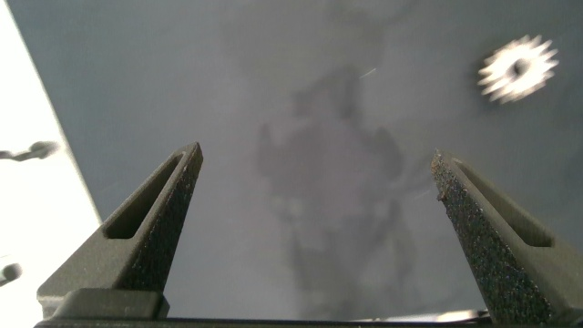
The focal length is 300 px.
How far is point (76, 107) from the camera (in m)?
0.29
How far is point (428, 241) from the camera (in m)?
0.29
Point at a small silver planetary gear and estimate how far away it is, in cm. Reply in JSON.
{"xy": [516, 72], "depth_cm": 22.2}
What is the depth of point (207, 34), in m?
0.26
